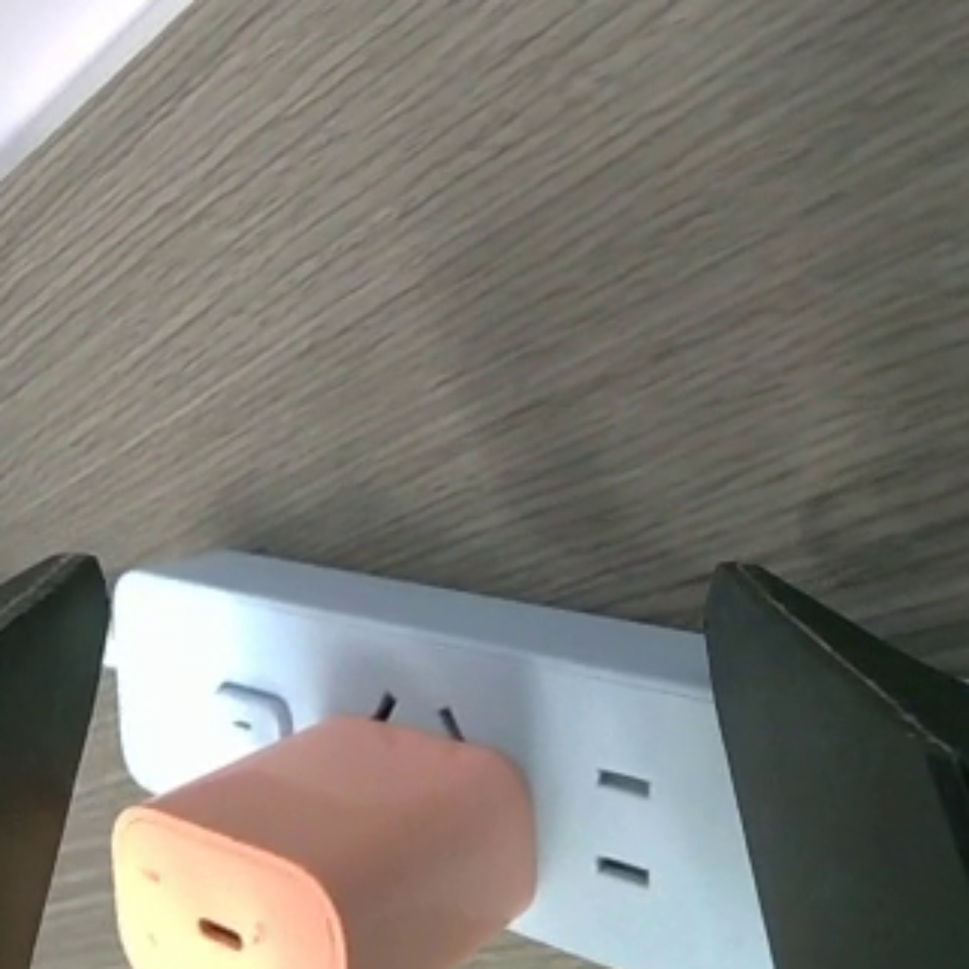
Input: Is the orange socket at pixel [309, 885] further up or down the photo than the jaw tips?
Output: down
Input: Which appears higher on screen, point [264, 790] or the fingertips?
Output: the fingertips
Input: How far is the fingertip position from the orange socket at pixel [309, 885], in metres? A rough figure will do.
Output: 0.04 metres
